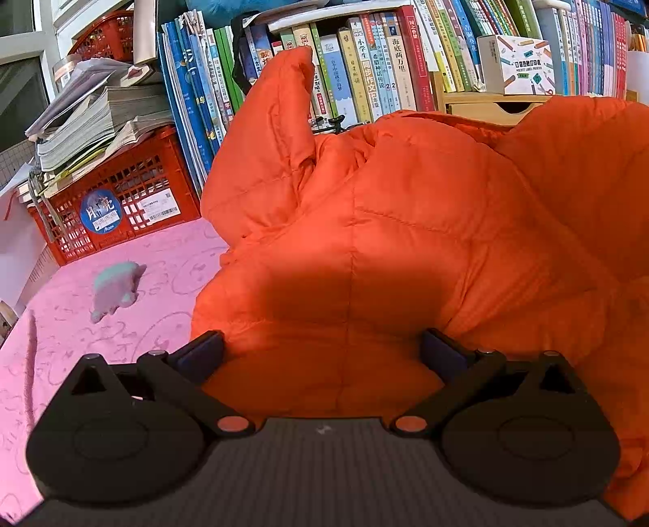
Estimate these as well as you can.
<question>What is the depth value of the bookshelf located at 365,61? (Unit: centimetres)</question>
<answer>34.6 cm</answer>
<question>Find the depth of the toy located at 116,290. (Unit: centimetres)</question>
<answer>25.7 cm</answer>
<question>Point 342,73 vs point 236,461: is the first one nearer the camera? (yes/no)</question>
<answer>no</answer>
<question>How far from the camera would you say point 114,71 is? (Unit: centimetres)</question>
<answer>26.9 cm</answer>
